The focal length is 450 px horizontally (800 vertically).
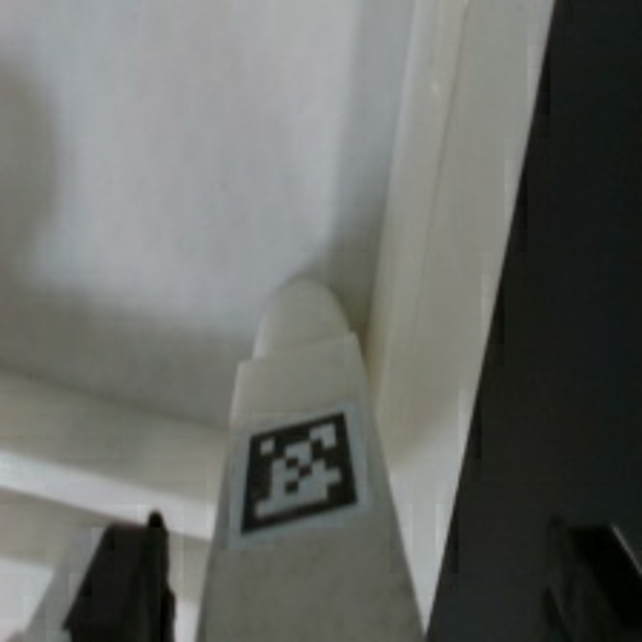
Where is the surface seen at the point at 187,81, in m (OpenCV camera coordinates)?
(-0.039, -0.038, 0.130)

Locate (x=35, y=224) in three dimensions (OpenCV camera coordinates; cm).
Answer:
(-8.6, -1.5, 13.4)

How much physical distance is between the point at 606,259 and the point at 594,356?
0.020 meters

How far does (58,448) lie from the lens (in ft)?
0.420

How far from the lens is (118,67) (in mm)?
128

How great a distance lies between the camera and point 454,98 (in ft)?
0.363

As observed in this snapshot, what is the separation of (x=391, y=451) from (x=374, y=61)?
0.063 metres

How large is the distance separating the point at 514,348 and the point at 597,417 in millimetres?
36

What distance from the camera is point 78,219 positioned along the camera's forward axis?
0.441 ft

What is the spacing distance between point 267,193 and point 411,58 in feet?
0.154

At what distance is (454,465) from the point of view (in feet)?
0.425

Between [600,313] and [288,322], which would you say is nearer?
[288,322]

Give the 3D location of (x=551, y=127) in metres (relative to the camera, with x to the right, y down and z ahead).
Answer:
(0.070, -0.033, 0.141)

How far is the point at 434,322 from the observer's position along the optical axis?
0.121 meters

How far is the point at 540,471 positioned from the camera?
16.4 centimetres

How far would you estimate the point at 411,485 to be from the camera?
130 mm

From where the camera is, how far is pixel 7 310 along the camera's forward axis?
0.138m

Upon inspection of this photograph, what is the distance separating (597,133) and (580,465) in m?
0.067

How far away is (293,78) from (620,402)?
0.427 ft

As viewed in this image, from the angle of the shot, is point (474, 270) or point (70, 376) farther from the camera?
point (70, 376)

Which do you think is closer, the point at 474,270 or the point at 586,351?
the point at 474,270
